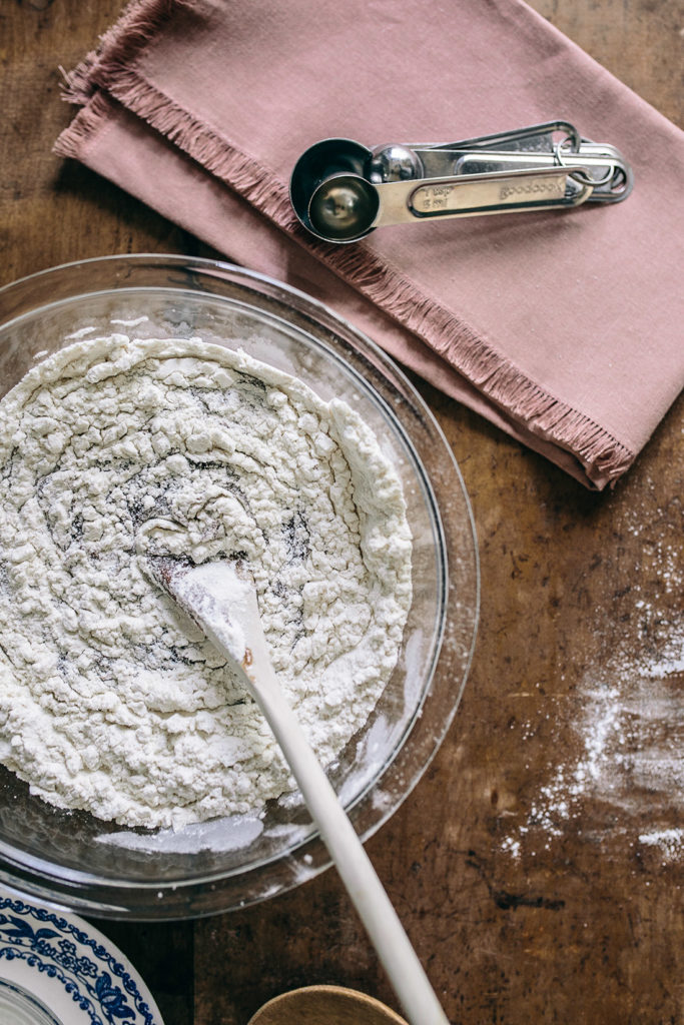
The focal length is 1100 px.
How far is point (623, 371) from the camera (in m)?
0.43
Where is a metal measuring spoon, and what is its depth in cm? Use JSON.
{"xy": [451, 179], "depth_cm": 40.8}
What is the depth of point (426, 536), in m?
0.41
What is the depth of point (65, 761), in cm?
39.7
